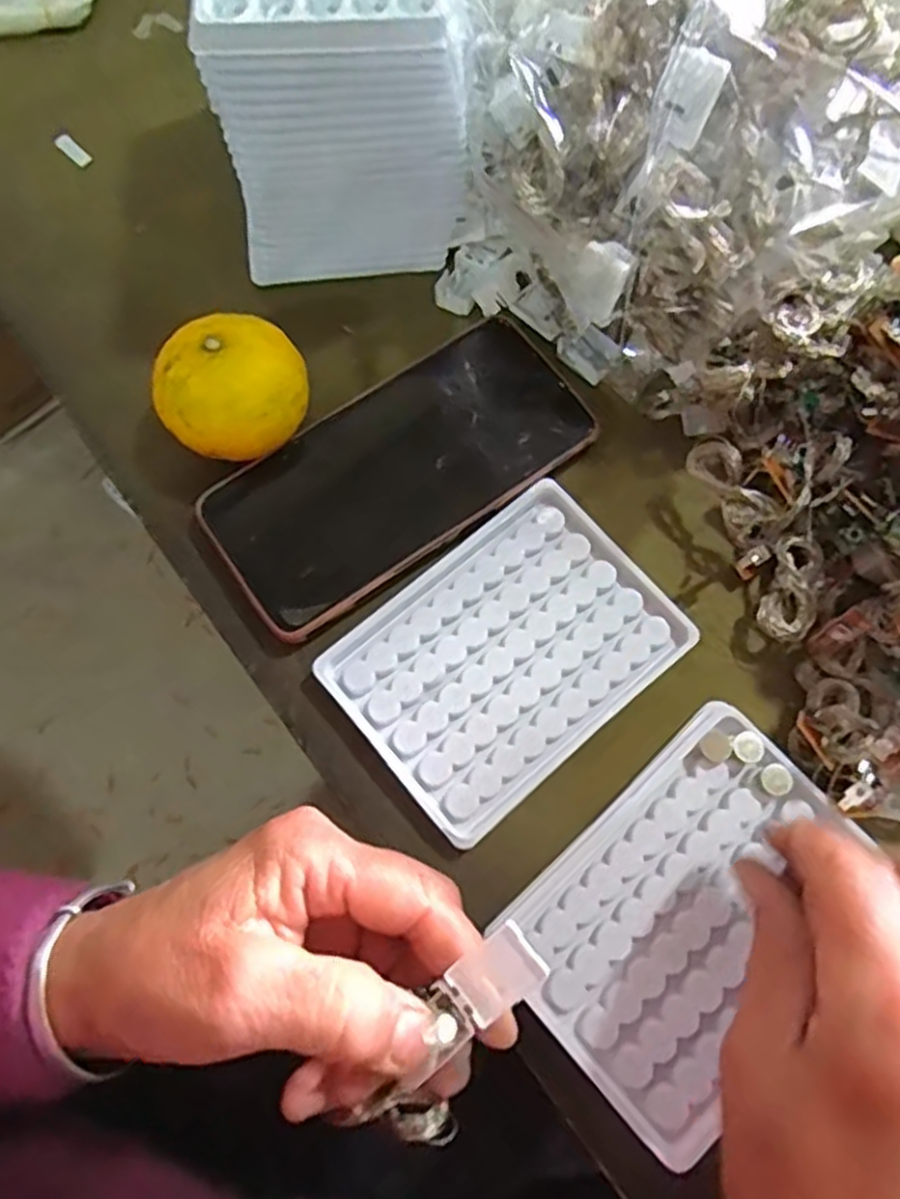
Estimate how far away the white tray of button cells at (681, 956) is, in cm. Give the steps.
Opposite edges: (827, 798), (570, 1057)
True size ≈ 13.2 cm
Apparent size = sqrt((827 - 570)^2 + (1057 - 798)^2) = 365 px
Focal length ≈ 750 px
Distance = focal length * true size / apparent size = 750 * 13.2 / 365 = 27.1 cm
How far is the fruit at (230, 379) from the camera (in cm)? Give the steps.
Opposite edges: (151, 389), (310, 389)
True size ≈ 6.8 cm
Apparent size = 310 - 151 = 159 px
Distance = focal length * true size / apparent size = 750 * 6.8 / 159 = 32.1 cm
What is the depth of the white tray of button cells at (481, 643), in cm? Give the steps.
Opposite edges: (385, 766), (629, 558)
True size ≈ 13.1 cm
Apparent size = sqrt((629 - 385)^2 + (766 - 558)^2) = 321 px
Distance = focal length * true size / apparent size = 750 * 13.1 / 321 = 30.6 cm
